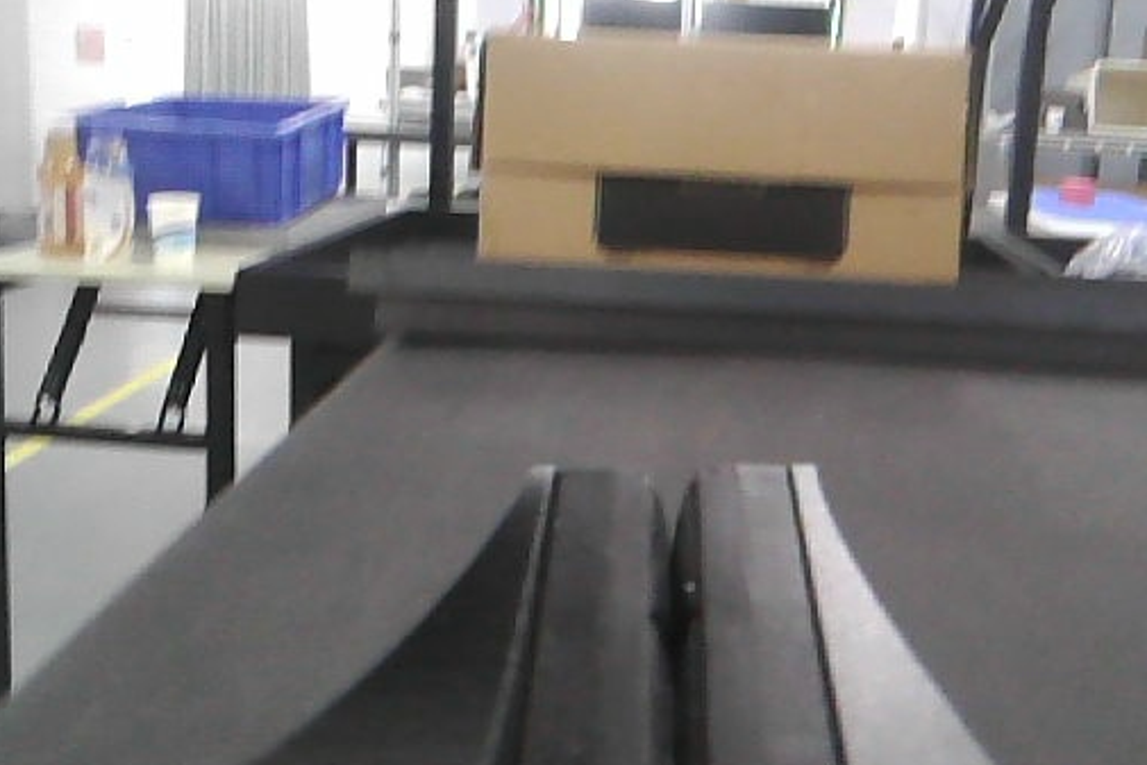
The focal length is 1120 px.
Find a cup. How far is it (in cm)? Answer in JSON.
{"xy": [169, 209], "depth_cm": 137.7}
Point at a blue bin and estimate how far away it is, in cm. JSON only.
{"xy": [264, 160], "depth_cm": 146.5}
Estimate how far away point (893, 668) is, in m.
0.08
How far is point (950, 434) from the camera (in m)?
0.80
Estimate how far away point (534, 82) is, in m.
1.00
